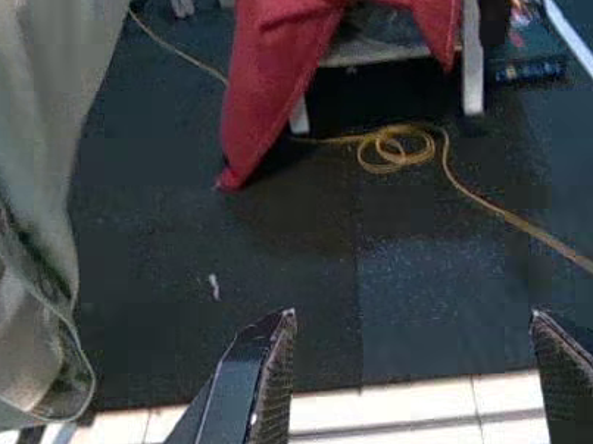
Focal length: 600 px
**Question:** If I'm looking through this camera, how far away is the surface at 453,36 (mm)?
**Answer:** It's about 1111 millimetres away.

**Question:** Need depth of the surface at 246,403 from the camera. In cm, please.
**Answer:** Roughly 8.2 centimetres.

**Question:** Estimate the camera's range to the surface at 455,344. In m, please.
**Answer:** Roughly 0.917 metres.

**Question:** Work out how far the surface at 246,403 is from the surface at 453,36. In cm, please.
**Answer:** They're about 113.9 centimetres apart.

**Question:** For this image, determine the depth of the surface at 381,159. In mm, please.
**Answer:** 1325 millimetres from the camera.

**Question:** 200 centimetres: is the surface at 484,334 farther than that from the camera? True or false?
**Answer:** false

